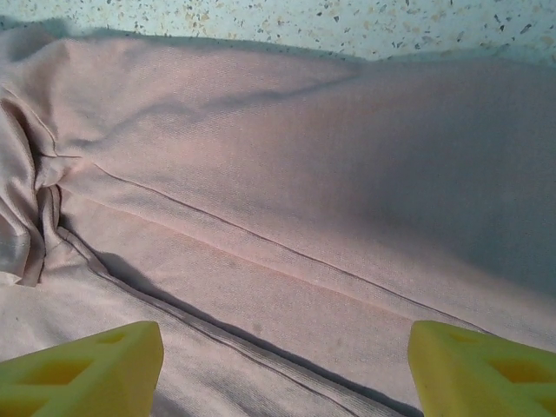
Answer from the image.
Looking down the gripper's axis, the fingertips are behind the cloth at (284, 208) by 8 centimetres.
